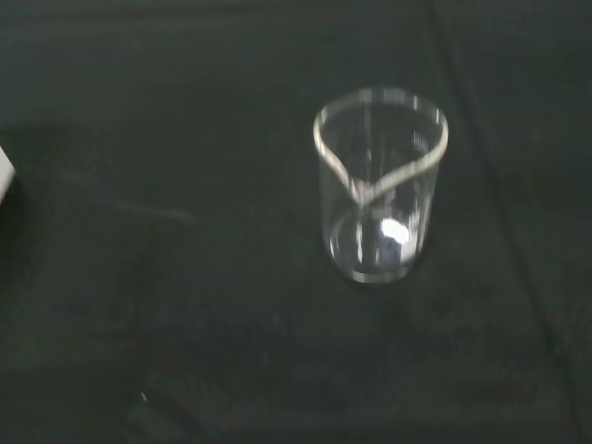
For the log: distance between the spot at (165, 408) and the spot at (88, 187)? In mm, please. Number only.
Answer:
180
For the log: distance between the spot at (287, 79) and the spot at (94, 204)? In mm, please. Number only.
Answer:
185
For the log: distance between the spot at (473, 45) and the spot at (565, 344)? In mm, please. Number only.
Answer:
275
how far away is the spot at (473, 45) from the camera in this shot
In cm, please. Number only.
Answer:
49.2
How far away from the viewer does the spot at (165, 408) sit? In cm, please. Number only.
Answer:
31.7
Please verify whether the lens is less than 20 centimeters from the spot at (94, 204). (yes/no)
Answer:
No.
